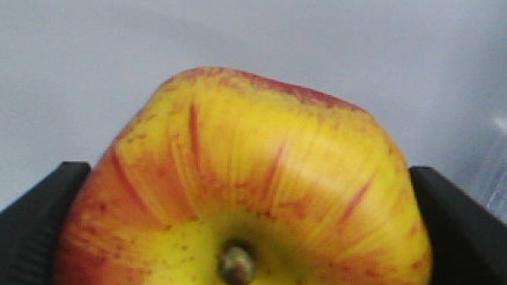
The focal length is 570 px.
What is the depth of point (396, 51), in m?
0.194
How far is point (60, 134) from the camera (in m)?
0.213
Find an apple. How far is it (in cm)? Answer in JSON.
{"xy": [244, 225], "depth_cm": 9.5}
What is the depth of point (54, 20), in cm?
18.8
